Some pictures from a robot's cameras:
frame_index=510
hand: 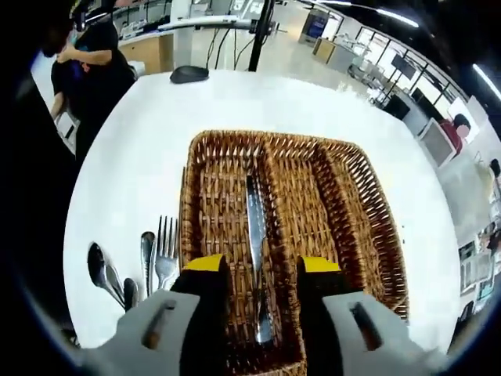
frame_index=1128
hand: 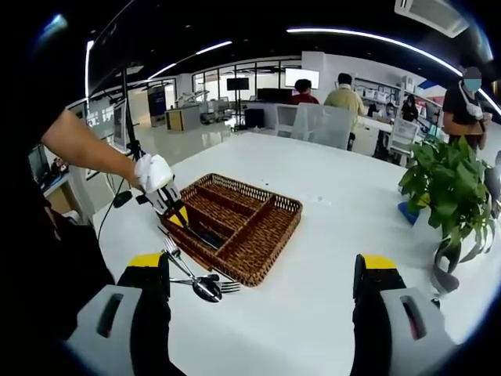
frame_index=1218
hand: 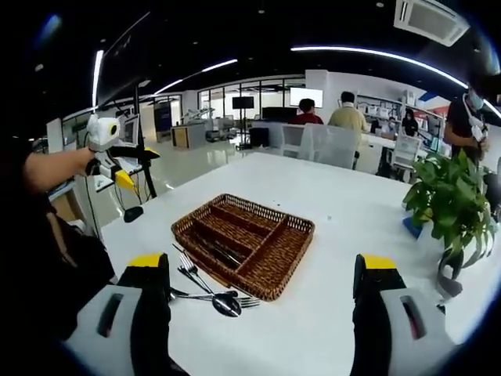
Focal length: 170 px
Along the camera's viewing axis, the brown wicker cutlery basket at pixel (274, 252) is 16.3 in out.
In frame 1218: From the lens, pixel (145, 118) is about 204.8 in away.
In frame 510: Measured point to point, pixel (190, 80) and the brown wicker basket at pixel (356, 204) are 17.1 in apart.
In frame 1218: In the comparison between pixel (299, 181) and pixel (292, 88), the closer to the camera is pixel (299, 181).
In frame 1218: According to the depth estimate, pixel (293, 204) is 25.2 in from the camera.
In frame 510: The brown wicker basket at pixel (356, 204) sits 8.9 in from the camera.
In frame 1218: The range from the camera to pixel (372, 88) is 139.4 in.
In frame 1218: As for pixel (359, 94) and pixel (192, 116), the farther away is pixel (192, 116).
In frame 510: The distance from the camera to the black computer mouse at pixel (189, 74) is 12.2 in.
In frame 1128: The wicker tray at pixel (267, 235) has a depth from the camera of 16.1 in.
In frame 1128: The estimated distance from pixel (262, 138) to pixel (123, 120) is 37.1 in.
